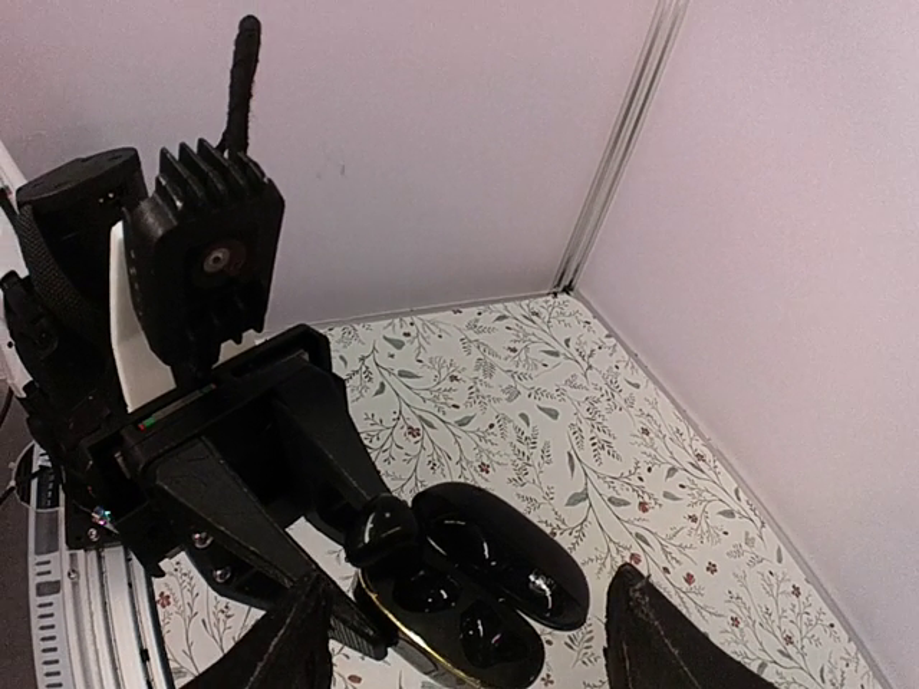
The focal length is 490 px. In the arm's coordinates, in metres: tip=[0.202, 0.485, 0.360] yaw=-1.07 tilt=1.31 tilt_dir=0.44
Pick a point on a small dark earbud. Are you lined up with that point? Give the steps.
Small dark earbud: at (384, 531)
Where the gripper would land if lowered straight down: (454, 611)
Gap right in the picture ≈ -0.018 m
Gap up in the picture ≈ 0.015 m
Picture right, in the arm's axes = (cos(yaw), sin(yaw)) = (cos(-1.07), sin(-1.07)) = (0.480, -0.877)
Picture up, in the arm's axes = (-sin(yaw), cos(yaw)) = (0.877, 0.480)
Move = gap right · picture right + gap up · picture up = -0.018 · (0.480, -0.877) + 0.015 · (0.877, 0.480) = (0.005, 0.023) m
Goal = tip + move = (0.202, 0.485) + (0.005, 0.023) = (0.207, 0.508) m
Length of the move = √(0.005² + 0.023²) = 0.024 m
Lined up (within 0.02 m)? 0.024 ≥ 0.02, so no
